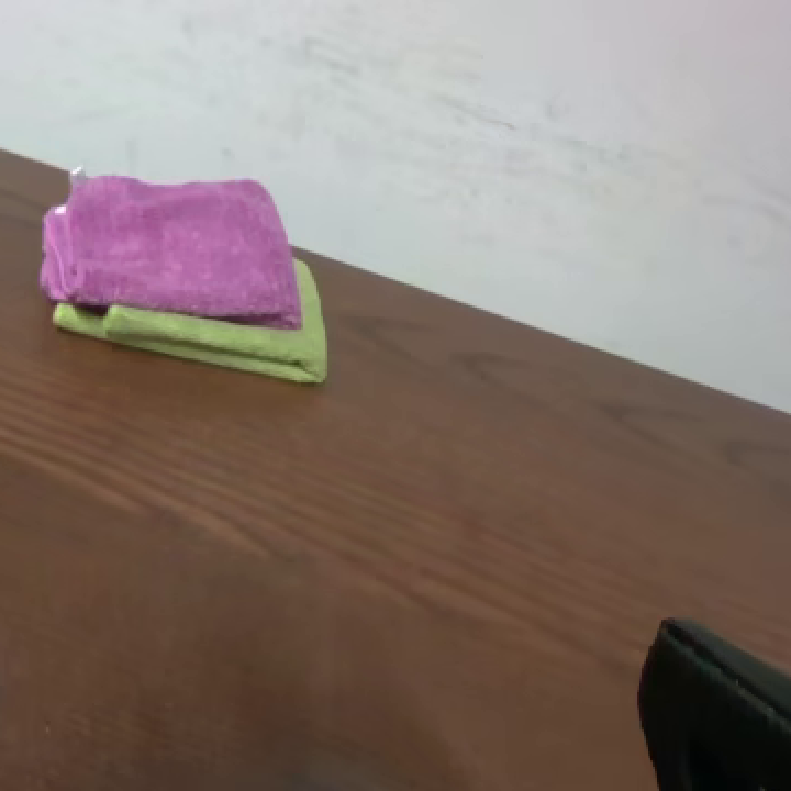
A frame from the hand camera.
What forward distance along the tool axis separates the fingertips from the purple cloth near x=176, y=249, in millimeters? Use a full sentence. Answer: Projected onto the approach axis, the distance from the fingertips to the purple cloth near x=176, y=249 comes to 374 mm.
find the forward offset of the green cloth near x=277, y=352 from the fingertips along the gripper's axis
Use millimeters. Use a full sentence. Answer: Projected onto the approach axis, the distance from the fingertips to the green cloth near x=277, y=352 comes to 334 mm.
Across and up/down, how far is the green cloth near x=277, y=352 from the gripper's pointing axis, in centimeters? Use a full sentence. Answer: The sideways and vertical offset from the gripper's axis to the green cloth near x=277, y=352 is 2.1 cm left and 9.7 cm down.
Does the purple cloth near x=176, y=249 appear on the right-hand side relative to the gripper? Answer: nope
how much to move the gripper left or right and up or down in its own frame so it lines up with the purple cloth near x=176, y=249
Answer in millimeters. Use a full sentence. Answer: To center the purple cloth near x=176, y=249 on the tool axis, the gripper moves 85 mm left and 43 mm down.
